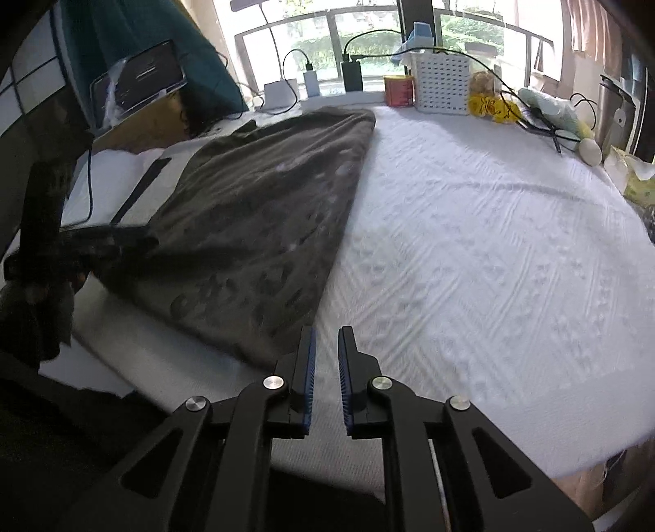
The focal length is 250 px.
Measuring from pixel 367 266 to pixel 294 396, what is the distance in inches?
4.69

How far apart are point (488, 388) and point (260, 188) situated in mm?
243

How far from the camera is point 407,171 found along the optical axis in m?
0.240

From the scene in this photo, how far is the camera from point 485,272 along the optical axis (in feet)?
0.498

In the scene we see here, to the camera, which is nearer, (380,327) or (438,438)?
(438,438)

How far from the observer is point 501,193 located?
19.6cm

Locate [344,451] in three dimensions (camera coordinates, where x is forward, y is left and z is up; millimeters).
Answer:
(106, -10, -93)

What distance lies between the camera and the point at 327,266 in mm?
174

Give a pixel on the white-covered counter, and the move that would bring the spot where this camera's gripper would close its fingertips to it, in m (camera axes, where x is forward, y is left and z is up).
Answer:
[470, 253], offset (0.035, -0.106, 0.049)

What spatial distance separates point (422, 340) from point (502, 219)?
0.136 metres

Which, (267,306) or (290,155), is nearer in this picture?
(267,306)

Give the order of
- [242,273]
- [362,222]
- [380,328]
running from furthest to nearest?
1. [362,222]
2. [242,273]
3. [380,328]

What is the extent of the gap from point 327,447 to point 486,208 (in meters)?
0.221

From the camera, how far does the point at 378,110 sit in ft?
1.243

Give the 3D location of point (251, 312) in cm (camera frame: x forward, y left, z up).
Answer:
(16.1, 4.9, -2.7)

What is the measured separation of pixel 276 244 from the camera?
0.636 feet

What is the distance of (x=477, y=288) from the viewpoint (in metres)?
0.146

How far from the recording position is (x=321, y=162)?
0.823 ft
